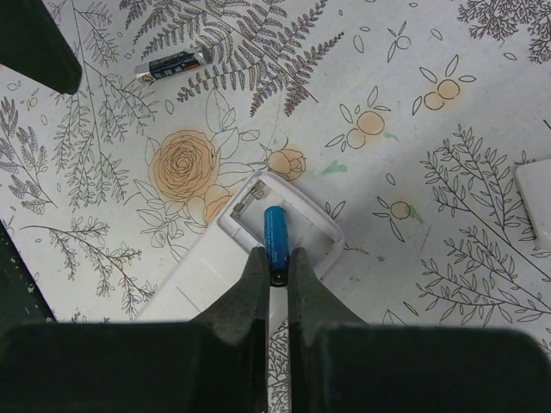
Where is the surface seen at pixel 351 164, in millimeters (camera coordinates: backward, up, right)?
(-174, 19, 36)

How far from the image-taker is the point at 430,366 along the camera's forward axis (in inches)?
1.22

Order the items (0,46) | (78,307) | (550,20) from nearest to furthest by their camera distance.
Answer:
(0,46) < (550,20) < (78,307)

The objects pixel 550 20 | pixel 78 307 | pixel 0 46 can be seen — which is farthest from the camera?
pixel 78 307

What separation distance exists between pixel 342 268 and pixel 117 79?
6.68 inches

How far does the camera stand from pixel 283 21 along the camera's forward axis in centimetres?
19.5

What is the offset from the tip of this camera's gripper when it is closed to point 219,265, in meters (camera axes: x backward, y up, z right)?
(-0.017, -0.006, -0.027)

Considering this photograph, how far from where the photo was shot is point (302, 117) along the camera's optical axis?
184mm

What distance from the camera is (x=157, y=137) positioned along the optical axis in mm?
207

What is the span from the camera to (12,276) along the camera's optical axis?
223 mm

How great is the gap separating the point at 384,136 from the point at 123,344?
0.159 metres

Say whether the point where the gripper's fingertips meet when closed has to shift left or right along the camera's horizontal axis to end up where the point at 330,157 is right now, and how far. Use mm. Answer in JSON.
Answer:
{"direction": "right", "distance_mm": 24}

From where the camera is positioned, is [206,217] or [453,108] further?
[206,217]

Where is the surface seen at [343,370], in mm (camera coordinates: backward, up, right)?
(-31, -14, 6)

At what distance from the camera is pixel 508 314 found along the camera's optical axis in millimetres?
146

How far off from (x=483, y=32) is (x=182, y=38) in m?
0.154

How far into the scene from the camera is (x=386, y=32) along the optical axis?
0.583ft

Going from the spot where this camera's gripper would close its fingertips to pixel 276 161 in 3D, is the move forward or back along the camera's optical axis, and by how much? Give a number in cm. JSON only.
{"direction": "forward", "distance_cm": 3.6}

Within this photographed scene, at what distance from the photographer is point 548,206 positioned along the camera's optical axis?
14.3cm

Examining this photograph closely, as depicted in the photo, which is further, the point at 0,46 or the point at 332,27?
the point at 332,27

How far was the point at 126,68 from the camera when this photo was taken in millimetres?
221

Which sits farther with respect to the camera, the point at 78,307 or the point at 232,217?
the point at 78,307

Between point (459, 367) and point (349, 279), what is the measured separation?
138 millimetres

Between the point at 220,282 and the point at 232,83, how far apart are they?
105 mm

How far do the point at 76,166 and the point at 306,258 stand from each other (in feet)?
0.538

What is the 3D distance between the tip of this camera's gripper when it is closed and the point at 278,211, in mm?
22

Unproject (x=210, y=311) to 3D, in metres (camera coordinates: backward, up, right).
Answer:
(-0.086, -0.024, -0.015)
